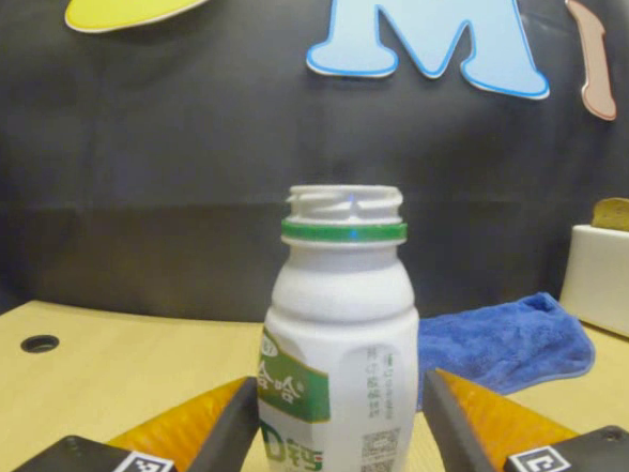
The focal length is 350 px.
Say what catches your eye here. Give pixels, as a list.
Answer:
- water bottle [341, 377]

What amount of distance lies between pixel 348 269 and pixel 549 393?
1.005 ft

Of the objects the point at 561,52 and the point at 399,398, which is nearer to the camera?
the point at 399,398

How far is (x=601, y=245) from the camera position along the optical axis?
36.4 centimetres

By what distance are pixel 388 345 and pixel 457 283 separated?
15.21 inches

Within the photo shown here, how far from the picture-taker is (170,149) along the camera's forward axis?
36.6 cm

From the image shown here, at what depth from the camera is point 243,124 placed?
0.369 metres

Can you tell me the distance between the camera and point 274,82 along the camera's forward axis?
0.362 metres

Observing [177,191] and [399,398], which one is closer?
[399,398]

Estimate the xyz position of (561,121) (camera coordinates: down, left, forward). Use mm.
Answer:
(-211, -399, 413)

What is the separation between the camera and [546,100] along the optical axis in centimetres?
40.1

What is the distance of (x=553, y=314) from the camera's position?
34.0cm

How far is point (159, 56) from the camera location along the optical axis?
340 mm

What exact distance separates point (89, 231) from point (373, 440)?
16.86 inches

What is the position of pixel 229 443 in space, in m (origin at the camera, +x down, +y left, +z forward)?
(0.080, 0.030, 0.093)

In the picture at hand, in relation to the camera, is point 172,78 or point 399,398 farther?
point 172,78

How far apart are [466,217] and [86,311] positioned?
562 millimetres

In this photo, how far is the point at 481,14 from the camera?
357 mm
